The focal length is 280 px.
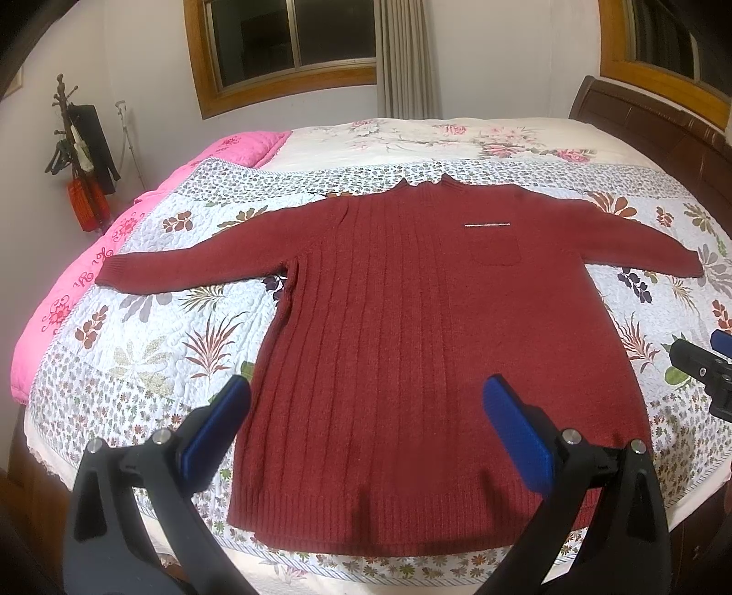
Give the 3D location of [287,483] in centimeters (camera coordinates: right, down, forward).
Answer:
(-7.6, 17.3, 21.9)

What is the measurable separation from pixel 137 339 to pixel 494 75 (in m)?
2.19

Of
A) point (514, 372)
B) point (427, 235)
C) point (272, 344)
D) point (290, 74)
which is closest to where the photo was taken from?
point (514, 372)

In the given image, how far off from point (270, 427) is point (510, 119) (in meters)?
1.35

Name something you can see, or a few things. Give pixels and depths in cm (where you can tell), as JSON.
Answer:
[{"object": "small chest pocket", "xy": [494, 247], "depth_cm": 40.8}, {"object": "pink blanket", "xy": [59, 297]}, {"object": "dark red knitted sweater", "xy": [402, 320], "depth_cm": 32.8}, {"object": "coat stand", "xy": [61, 98]}, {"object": "flower-patterned quilt", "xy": [151, 320], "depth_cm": 33.5}]

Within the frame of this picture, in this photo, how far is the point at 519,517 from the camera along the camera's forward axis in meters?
0.17

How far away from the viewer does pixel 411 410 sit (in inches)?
10.02

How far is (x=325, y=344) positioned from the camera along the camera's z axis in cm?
31.8

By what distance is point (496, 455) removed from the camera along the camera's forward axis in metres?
0.21

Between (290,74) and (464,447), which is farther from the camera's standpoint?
(290,74)

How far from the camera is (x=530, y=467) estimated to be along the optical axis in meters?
0.06

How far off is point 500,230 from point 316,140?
2.872 ft

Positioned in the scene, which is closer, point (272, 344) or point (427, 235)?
point (272, 344)

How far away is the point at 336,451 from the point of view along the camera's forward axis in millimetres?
239

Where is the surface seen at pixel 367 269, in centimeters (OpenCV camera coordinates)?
(-0.1, -4.5, 39.4)

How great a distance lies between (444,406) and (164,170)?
284.4cm

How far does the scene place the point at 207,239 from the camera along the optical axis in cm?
48.5

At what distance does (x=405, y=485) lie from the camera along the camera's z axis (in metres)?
0.21
